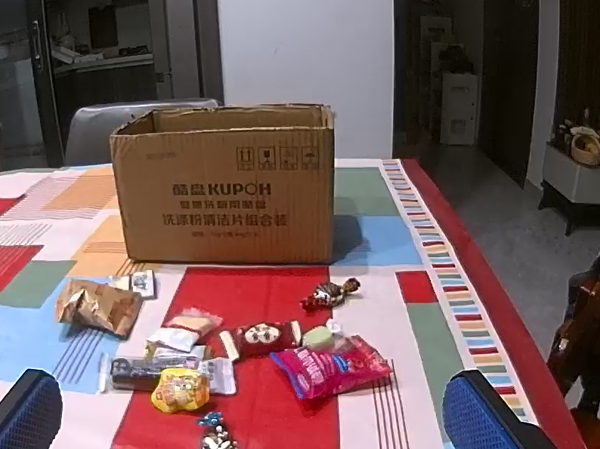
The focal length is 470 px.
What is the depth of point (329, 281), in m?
0.478
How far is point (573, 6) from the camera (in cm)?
184.9
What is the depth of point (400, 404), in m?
0.318
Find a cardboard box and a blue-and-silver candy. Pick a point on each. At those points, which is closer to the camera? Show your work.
Cardboard box: at (235, 182), depth ≈ 47.3 cm
Blue-and-silver candy: at (218, 447), depth ≈ 27.8 cm
Compare the depths: 27.8 < 47.3
Closer to the camera: blue-and-silver candy
